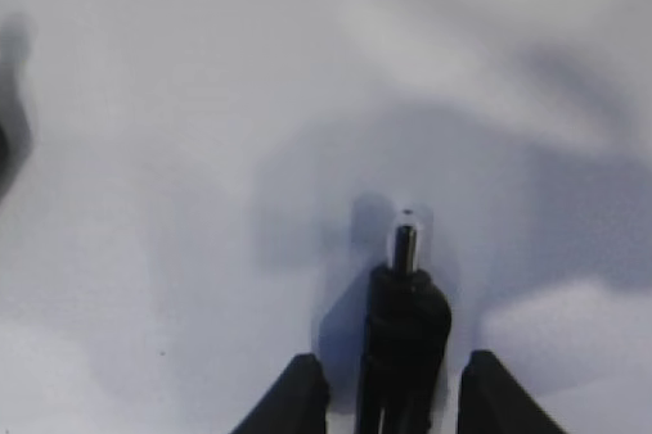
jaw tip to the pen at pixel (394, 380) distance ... 0.4 centimeters
